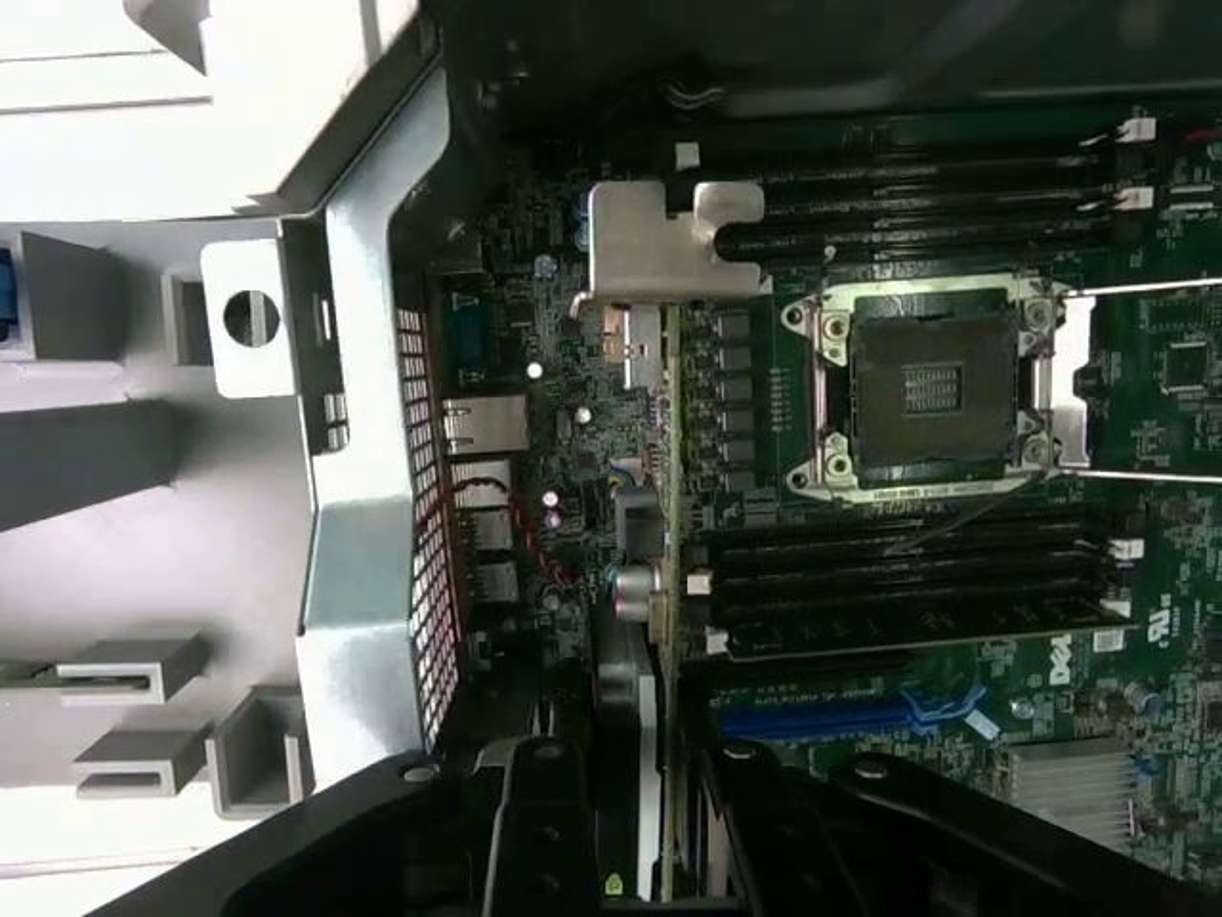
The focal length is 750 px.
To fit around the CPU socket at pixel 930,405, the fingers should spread 8 centimeters.
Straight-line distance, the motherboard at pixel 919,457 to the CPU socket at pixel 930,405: 2 centimeters.
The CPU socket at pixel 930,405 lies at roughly 26 centimeters from the camera.
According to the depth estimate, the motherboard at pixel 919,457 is 26 centimeters from the camera.
